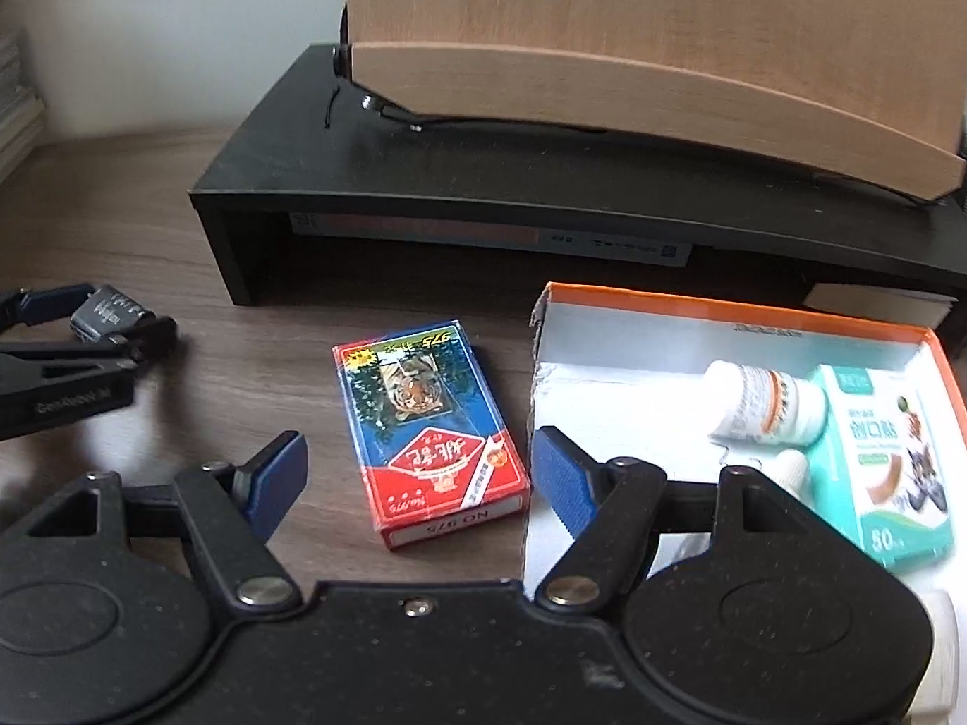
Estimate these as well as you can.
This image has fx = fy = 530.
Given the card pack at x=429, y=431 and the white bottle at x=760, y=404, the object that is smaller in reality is the white bottle.
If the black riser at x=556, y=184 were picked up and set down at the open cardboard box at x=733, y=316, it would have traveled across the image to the right.
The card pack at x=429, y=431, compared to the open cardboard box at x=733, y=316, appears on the left side in the image.
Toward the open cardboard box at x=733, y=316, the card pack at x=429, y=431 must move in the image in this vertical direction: up.
